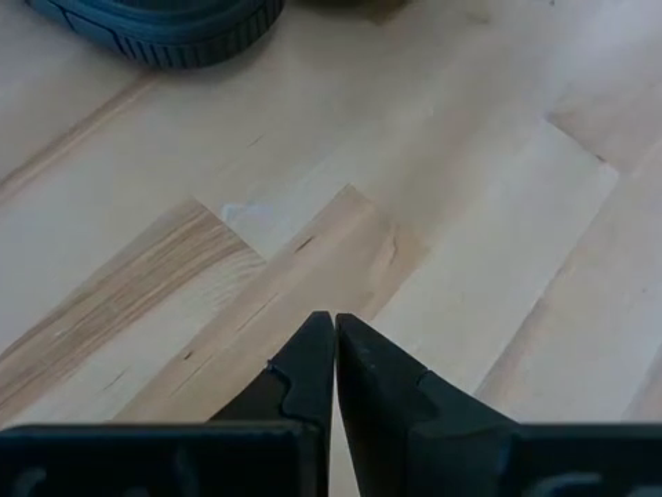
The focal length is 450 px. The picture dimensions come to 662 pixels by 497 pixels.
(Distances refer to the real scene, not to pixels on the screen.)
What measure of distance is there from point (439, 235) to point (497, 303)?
34 mm

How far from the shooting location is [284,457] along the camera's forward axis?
0.034m

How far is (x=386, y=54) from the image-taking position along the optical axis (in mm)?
216

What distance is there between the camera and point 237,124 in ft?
0.618

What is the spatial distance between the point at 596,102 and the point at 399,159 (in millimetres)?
107

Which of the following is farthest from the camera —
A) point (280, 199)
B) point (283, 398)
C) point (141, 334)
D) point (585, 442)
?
point (280, 199)

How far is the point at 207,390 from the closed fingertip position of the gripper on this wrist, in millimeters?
64

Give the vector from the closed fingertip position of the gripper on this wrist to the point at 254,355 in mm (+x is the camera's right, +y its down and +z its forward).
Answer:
(-28, 18, 45)

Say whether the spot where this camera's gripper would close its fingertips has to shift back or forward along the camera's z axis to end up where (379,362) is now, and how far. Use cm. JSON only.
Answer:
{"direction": "back", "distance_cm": 3.2}

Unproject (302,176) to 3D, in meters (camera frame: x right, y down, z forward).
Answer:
(-0.012, -0.030, 0.184)

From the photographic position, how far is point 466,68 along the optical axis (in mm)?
220

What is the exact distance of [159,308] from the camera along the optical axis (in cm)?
15.6

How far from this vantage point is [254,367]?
15.4cm

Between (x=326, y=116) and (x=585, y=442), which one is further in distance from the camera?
(x=326, y=116)

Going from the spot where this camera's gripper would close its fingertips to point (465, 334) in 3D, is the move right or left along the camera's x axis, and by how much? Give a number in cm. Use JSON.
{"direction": "right", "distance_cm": 4.9}

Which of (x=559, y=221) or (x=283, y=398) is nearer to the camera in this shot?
(x=283, y=398)

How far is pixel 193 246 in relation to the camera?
0.166 m

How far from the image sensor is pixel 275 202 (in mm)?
178

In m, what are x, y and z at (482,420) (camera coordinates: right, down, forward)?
(0.019, 0.022, 0.059)

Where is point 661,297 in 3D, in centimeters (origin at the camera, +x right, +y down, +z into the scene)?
(13.2, 2.0, 19.0)

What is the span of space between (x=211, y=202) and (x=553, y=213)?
14.3 cm

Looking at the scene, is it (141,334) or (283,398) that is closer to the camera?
(283,398)

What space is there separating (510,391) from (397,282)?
0.056 meters

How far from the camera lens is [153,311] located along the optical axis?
0.155m

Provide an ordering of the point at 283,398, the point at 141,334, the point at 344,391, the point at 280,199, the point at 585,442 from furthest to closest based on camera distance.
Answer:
1. the point at 280,199
2. the point at 141,334
3. the point at 344,391
4. the point at 283,398
5. the point at 585,442

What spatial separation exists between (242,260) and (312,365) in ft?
0.323

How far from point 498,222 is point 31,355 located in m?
0.184
